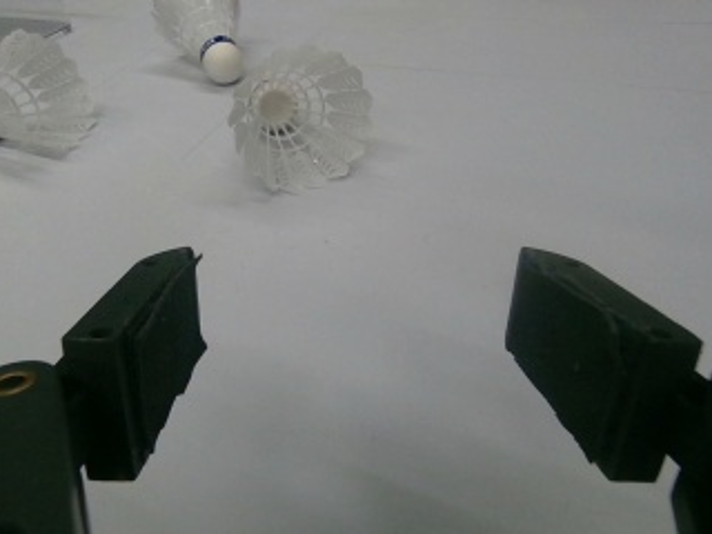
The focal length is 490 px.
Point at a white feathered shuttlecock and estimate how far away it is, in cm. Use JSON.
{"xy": [301, 123], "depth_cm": 22.7}
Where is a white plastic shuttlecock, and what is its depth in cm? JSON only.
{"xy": [196, 23], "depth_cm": 31.4}
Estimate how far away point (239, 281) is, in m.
0.186
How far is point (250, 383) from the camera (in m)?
0.152
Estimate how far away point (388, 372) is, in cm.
15.1
